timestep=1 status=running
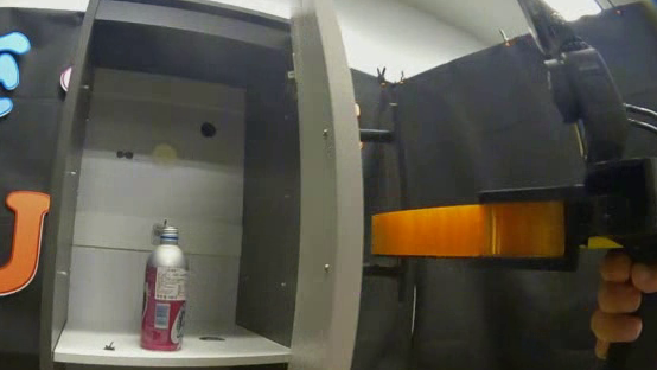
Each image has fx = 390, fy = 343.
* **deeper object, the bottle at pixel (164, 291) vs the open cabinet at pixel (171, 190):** the open cabinet
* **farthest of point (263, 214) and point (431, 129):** point (431, 129)
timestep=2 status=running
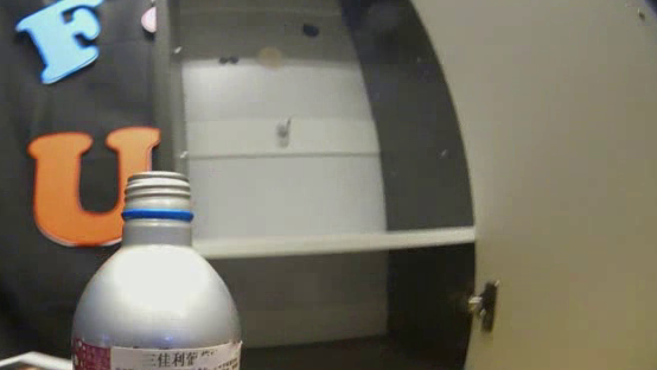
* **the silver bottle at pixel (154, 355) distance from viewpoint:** 8.7 cm
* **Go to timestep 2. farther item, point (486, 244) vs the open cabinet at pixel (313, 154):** the open cabinet at pixel (313, 154)
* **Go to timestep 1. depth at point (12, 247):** 59.7 cm
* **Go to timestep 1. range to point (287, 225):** 58.8 cm
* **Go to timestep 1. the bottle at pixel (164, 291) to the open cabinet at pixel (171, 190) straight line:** 31.5 cm
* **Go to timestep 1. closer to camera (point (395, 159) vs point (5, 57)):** point (5, 57)
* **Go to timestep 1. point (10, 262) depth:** 58.2 cm
